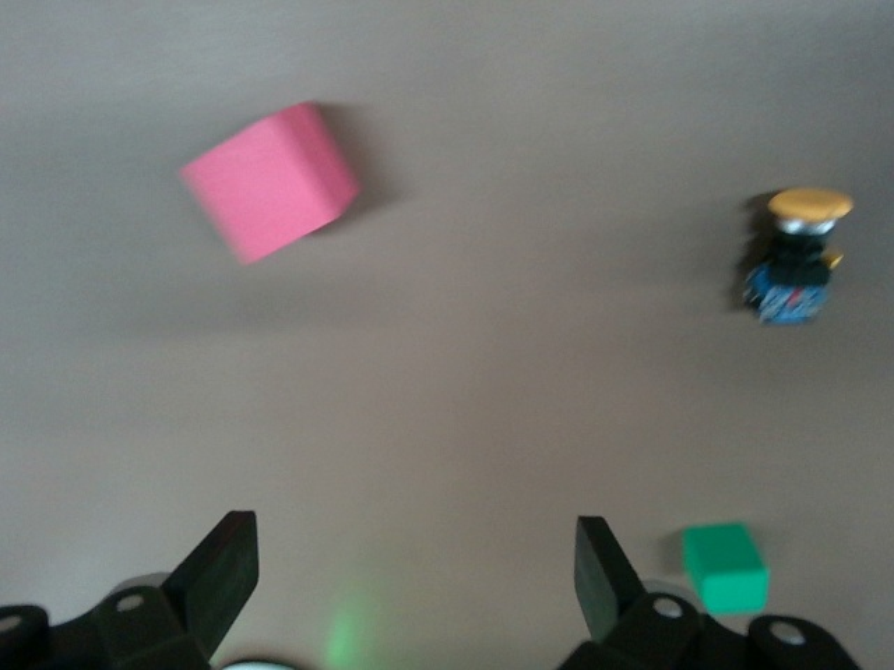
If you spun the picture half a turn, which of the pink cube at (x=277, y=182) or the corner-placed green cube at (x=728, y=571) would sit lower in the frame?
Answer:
The pink cube.
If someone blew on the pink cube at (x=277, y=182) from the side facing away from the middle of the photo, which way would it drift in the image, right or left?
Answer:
Right.
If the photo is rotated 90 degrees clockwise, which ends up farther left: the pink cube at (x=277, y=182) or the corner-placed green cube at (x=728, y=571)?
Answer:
The corner-placed green cube.
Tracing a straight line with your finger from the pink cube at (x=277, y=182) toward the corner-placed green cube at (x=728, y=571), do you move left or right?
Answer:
Right.
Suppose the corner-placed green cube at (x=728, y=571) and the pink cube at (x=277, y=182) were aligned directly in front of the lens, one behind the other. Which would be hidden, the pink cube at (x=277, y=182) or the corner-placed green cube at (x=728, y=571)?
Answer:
The corner-placed green cube.
